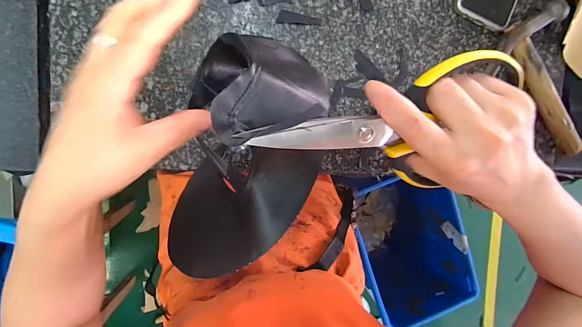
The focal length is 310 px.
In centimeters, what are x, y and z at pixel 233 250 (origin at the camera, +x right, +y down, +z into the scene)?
(-4.3, 6.5, 22.8)

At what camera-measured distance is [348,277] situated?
19.05 inches

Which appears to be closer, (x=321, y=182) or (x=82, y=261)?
(x=82, y=261)

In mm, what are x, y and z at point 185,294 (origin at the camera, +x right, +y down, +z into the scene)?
(-154, 191, 449)

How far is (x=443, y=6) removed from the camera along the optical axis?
39.4 cm

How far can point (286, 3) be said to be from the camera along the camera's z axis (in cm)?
36.3

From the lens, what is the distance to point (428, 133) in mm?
196

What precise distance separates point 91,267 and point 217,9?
295mm

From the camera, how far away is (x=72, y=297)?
0.266m

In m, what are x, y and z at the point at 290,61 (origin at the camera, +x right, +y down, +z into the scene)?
(0.000, -0.078, 0.235)

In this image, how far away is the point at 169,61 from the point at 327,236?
34.1cm

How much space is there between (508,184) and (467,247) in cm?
68.1

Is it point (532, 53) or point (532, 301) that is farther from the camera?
point (532, 53)

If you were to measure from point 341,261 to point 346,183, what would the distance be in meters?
0.235

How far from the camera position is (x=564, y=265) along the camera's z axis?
0.288 metres

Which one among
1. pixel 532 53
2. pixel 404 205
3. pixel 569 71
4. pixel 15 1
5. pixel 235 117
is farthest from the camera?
pixel 404 205

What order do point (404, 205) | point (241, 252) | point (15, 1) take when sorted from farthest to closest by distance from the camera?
point (404, 205) → point (15, 1) → point (241, 252)

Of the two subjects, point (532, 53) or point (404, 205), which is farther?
point (404, 205)

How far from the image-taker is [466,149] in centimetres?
19.6

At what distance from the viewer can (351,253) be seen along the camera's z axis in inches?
19.87

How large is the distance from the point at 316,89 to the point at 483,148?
11.4 cm

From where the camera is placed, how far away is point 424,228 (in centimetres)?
96.7

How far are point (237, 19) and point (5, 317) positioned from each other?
36.6 cm
